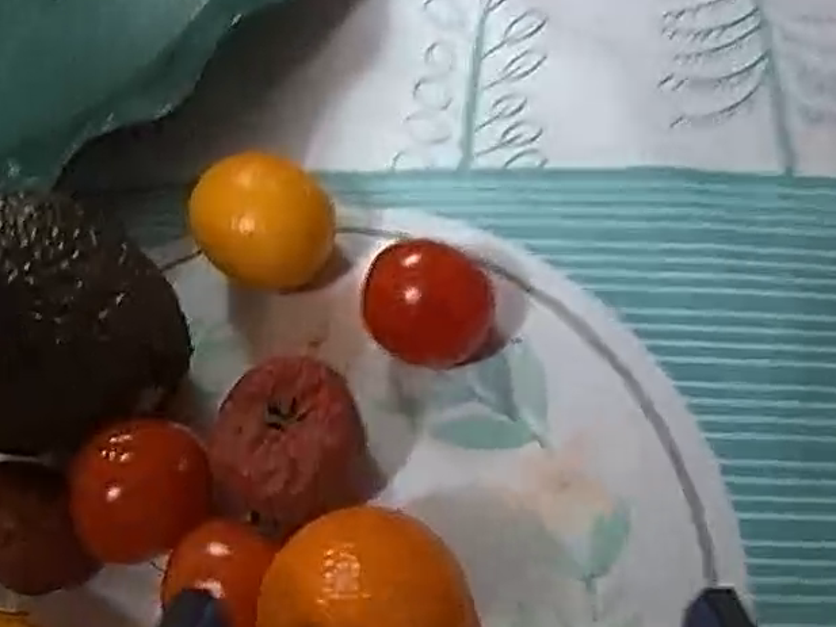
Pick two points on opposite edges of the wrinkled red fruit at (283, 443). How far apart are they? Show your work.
Real size ≈ 3.1 cm
Endpoints: (214, 478), (356, 408)
Size in the image = sqrt((356 - 214)^2 + (478 - 408)^2) = 158 px
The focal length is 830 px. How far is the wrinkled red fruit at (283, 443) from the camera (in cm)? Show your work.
Distance from the camera = focal length * real size / size in the image = 830 * 3.1 / 158 = 16.3 cm
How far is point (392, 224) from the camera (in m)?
0.197
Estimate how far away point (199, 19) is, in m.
0.230
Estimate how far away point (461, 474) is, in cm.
17.0
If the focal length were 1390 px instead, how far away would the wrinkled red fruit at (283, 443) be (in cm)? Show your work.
Distance from the camera = focal length * real size / size in the image = 1390 * 3.1 / 158 = 27.3 cm
